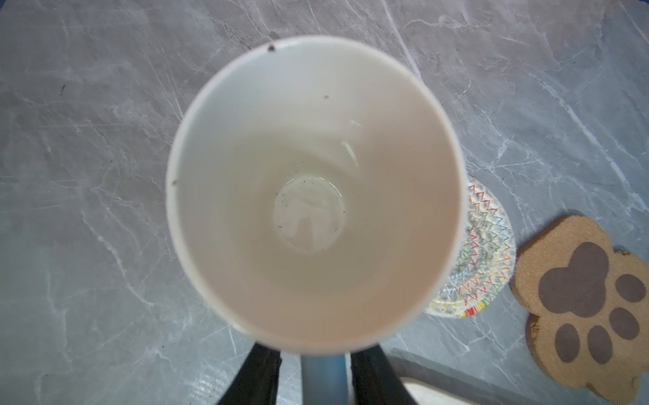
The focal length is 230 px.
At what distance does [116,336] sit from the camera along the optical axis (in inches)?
6.15

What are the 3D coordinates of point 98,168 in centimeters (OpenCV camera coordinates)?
(-16.5, -2.1, 17.2)

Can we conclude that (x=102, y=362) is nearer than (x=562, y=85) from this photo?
Yes

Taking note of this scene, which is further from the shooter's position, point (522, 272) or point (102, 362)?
point (522, 272)

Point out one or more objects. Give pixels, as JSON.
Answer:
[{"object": "blue handle", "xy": [321, 379]}]

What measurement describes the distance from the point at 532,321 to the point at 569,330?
0.026 metres

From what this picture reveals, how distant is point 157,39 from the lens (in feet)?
0.627

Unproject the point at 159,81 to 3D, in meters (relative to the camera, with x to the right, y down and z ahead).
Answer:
(-0.128, -0.089, 0.186)

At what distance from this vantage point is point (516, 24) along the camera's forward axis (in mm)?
216

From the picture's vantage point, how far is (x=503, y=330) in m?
0.172

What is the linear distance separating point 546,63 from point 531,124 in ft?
0.203

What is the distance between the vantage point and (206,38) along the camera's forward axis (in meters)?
0.194

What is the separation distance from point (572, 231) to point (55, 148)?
0.407m

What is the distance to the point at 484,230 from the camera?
0.177m

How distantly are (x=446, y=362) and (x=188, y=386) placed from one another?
182mm

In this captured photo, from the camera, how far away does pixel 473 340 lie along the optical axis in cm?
17.0

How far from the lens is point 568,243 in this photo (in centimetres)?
17.9
